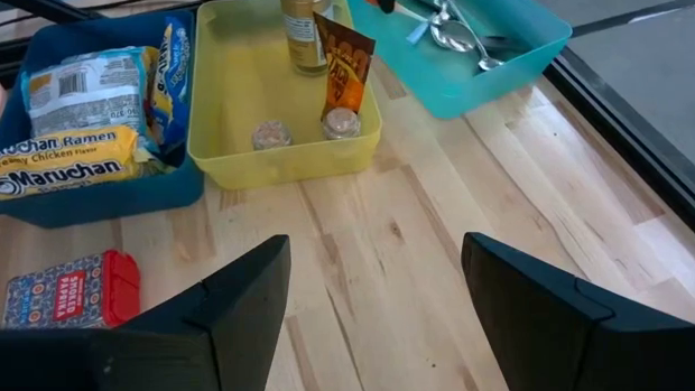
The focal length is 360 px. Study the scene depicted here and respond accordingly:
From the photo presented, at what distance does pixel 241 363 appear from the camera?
71mm

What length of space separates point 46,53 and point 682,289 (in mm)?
721

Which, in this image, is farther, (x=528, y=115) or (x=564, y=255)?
(x=528, y=115)

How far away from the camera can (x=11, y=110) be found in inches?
14.50

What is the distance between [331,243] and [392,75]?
250 mm

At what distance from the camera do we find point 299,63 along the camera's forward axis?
1.498 ft

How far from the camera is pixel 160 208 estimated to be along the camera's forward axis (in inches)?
14.79

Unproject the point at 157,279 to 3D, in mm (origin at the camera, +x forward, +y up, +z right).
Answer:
(342, -79, -178)

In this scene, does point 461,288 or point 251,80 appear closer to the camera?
point 461,288

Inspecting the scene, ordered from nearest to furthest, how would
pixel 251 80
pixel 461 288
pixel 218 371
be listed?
pixel 218 371 < pixel 461 288 < pixel 251 80

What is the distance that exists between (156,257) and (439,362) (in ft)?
0.915

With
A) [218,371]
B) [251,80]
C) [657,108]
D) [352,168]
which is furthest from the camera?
[657,108]

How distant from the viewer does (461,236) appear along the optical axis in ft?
1.184

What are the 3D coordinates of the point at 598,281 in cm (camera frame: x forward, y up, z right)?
(33.5, -8.0, 23.3)

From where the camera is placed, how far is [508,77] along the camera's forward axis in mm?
416

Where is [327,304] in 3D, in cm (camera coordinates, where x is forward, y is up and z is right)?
(32.9, -9.8, -1.8)

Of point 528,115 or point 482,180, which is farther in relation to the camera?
point 528,115

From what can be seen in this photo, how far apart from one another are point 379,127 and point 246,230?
167 millimetres

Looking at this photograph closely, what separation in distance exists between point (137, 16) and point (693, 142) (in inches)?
77.87

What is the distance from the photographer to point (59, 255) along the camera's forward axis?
355mm

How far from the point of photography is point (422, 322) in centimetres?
32.0

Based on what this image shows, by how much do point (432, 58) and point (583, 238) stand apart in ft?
0.950

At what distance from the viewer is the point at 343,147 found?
13.71 inches
